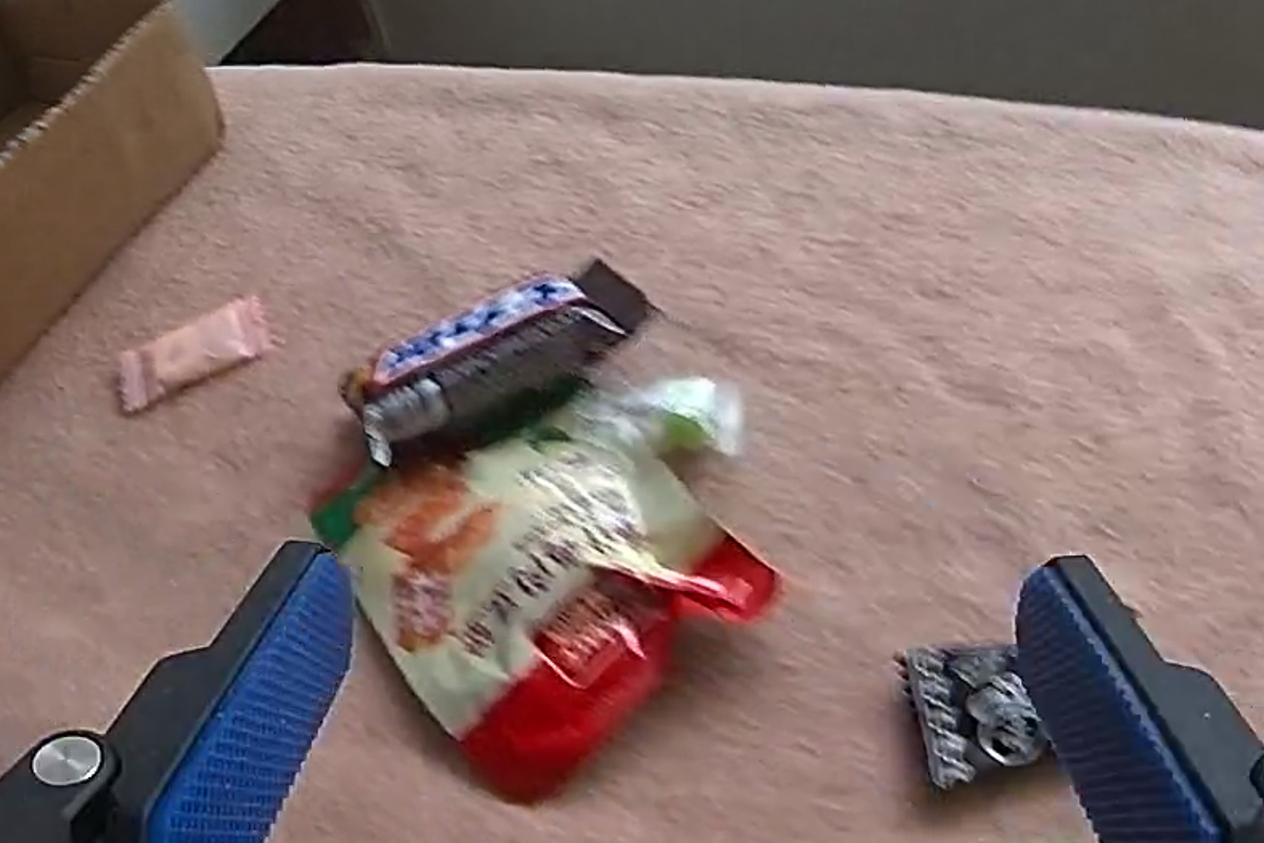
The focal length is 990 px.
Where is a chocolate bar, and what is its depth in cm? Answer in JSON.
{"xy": [493, 365], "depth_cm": 22.0}
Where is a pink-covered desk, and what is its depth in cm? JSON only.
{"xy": [1153, 309], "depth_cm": 23.3}
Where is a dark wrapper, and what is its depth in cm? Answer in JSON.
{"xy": [970, 712], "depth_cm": 16.6}
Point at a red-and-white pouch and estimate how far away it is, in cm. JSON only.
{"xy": [567, 590], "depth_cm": 18.5}
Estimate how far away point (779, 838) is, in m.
0.16
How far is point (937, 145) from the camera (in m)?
0.28
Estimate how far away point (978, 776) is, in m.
0.16
